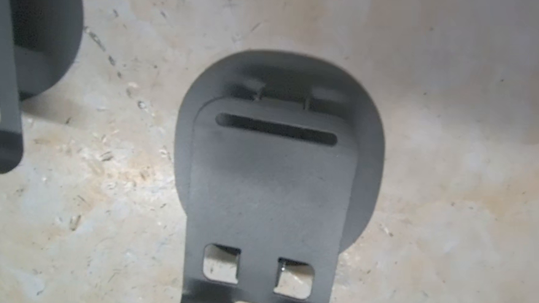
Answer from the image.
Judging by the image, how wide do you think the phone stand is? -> 8.0 cm.
